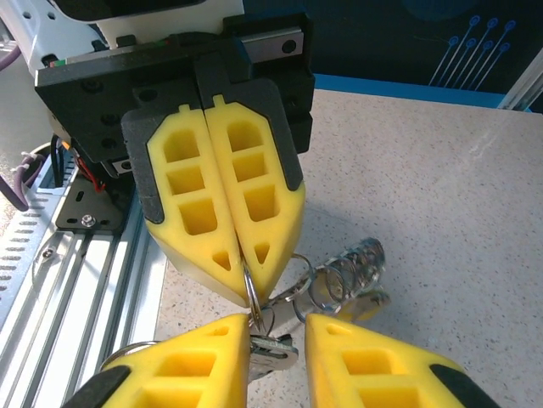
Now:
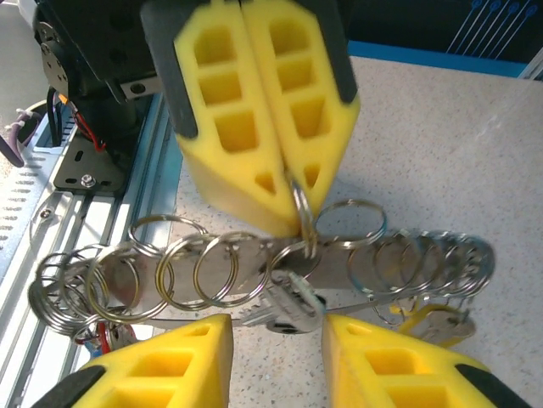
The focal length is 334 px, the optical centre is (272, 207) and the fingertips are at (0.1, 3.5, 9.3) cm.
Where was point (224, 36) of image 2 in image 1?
[190, 137]
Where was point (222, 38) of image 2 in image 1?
[189, 138]
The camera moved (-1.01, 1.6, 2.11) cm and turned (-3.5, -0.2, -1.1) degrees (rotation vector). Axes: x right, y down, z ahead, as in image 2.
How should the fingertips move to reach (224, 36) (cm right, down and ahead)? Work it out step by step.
In image 1: (190, 137)
Lens distortion: small
Corrected for the turn = (190, 137) rotated by (3.5, 0.2, 1.1) degrees = (192, 114)
Parallax in y = 114 - 36 = 78 px
Pixels from centre = 114 - 207 = -93 px
Depth = (focal length × move down - pixels from centre × move ahead) / parallax = (334 × 1.6 - (-93) × 2.11) / 78 = (534.4 - (-196.23)) / 78 = 730.63 / 78 = 9.4 cm
Right of the camera = (x - centre x) × depth / focal length = (224 - 272) × 9.4 / 334 = -1.4 cm
Down from the camera = (y - centre y) × depth / focal length = (36 - 207) × 9.4 / 334 = -4.8 cm
From the fingertips = (right, down, depth) - fingertips = (-1.4, -4.8, 9.4) - (0.1, 3.5, 9.3) = (-1.5, -8.3, 0.1) cm
Between the fingers? no
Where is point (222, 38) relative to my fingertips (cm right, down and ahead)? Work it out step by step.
In image 1: (189, 138)
Lens distortion: small
Corrected for the turn = (189, 138) rotated by (3.5, 0.2, 1.1) degrees = (191, 115)
Parallax in y = 115 - 38 = 77 px
Pixels from centre = 115 - 207 = -92 px
Depth = (focal length × move down - pixels from centre × move ahead) / parallax = (334 × 1.6 - (-92) × 2.11) / 77 = (534.4 - (-194.12)) / 77 = 728.52 / 77 = 9.5 cm
Right of the camera = (x - centre x) × depth / focal length = (222 - 272) × 9.5 / 334 = -1.4 cm
Down from the camera = (y - centre y) × depth / focal length = (38 - 207) × 9.5 / 334 = -4.8 cm
From the fingertips = (right, down, depth) - fingertips = (-1.4, -4.8, 9.5) - (0.1, 3.5, 9.3) = (-1.5, -8.3, 0.2) cm
Between the fingers? no
